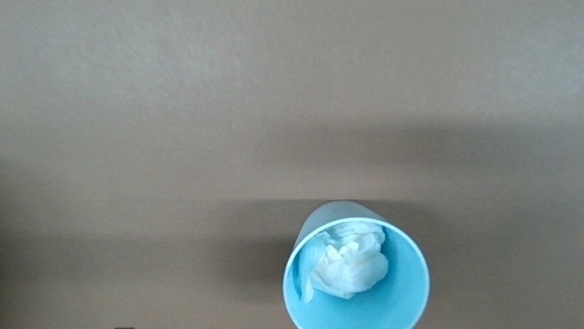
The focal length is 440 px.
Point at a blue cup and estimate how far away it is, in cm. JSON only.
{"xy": [362, 323], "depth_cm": 26.2}
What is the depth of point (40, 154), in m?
0.294
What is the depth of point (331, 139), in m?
0.293
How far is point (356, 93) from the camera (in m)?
0.286
